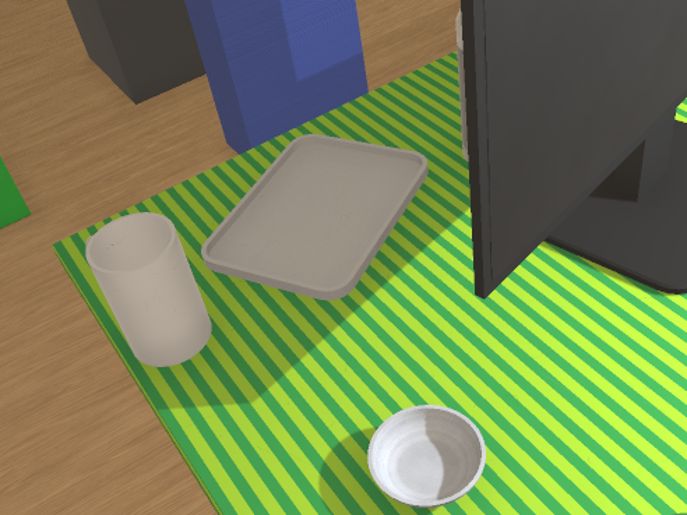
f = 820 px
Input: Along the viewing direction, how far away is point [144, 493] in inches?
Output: approximately 52.8 in
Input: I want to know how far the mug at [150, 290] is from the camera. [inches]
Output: approximately 25.1 in
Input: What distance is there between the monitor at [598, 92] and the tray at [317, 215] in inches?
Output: approximately 12.7 in
